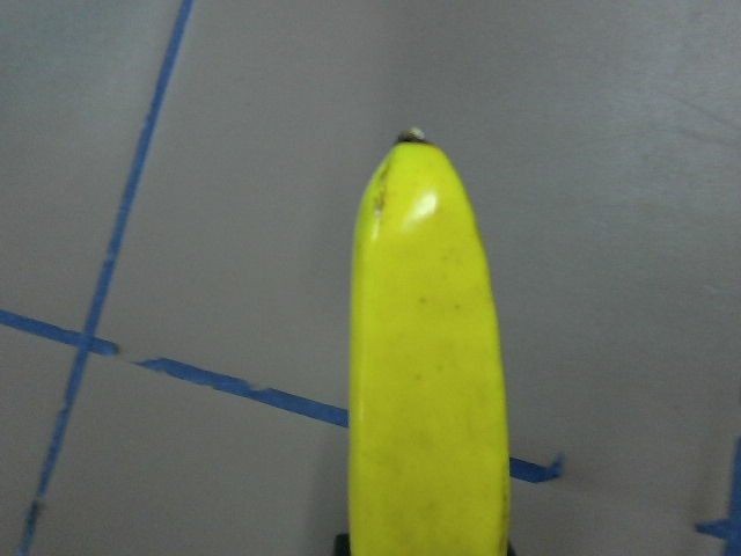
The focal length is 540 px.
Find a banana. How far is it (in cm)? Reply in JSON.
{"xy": [428, 489], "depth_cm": 11.1}
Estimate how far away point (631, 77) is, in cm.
31.5
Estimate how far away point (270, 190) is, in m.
0.364
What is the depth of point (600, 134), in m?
0.313
